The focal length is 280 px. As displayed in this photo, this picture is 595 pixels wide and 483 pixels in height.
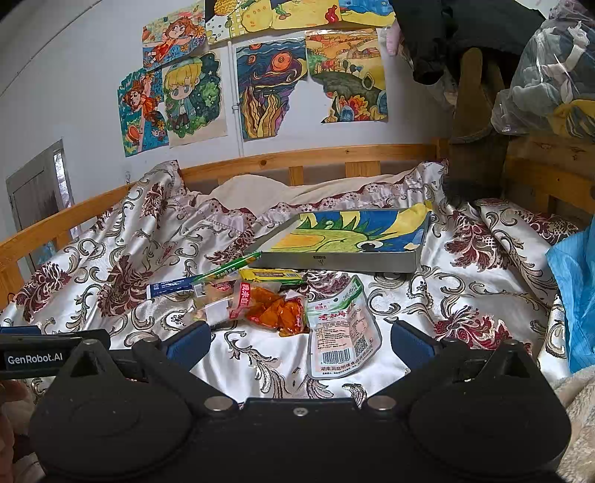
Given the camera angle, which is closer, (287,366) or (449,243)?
(287,366)

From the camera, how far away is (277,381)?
284mm

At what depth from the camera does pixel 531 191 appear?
417 mm

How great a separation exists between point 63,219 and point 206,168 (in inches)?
21.38

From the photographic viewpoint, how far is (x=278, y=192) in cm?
87.1

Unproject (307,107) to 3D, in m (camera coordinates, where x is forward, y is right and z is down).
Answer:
(0.876, 0.022, -0.522)

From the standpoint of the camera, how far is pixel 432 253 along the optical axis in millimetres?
488

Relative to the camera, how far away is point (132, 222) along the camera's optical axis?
0.63 m

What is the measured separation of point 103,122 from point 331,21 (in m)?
1.06

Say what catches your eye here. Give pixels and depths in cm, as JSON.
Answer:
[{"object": "white pouch", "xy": [340, 331], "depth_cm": 33.6}]

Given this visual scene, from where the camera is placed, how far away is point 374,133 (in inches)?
34.92

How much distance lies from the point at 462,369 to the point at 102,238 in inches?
27.36

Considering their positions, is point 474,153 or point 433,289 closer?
point 433,289

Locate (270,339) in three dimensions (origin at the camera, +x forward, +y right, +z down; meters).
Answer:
(0.358, -0.041, 0.111)

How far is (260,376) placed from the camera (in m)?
0.29

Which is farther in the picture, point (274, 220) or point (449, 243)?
point (274, 220)

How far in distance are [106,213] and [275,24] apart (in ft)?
2.79

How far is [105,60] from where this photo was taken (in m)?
0.80
